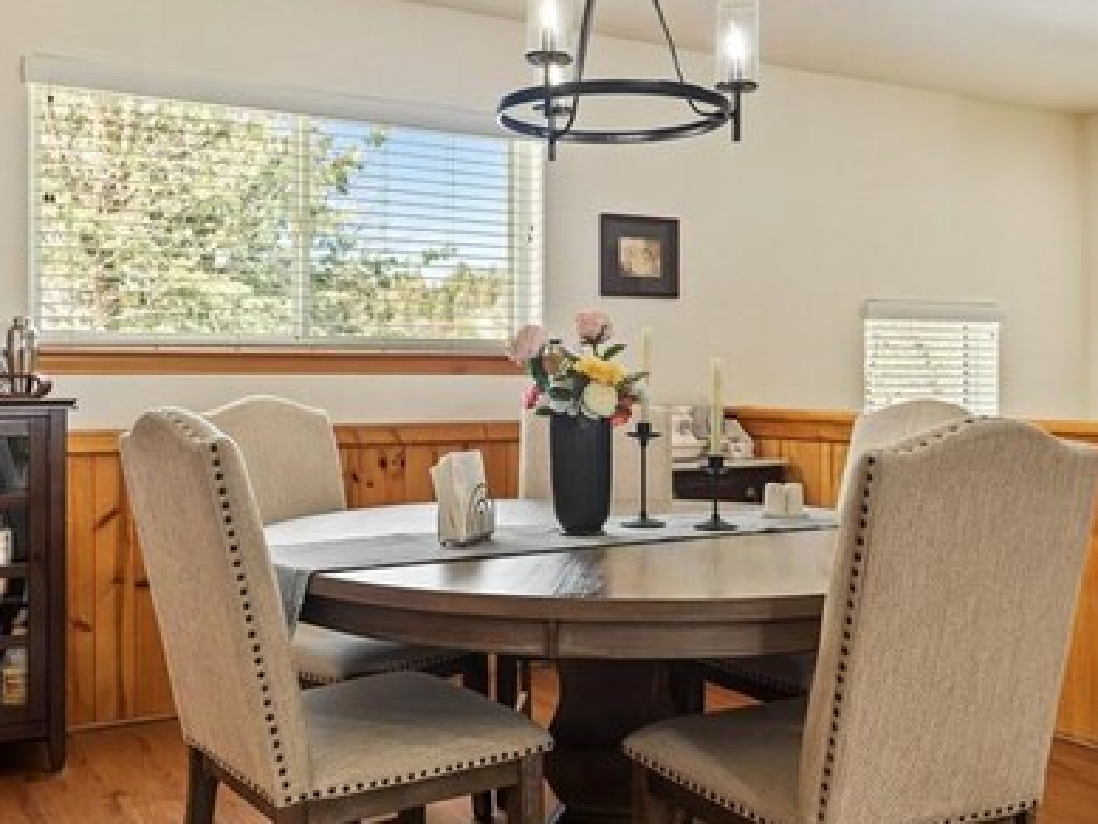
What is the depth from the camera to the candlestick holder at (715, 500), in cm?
273.4
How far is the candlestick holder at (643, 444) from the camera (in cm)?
275.7
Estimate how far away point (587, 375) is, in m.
2.494
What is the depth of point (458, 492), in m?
2.455
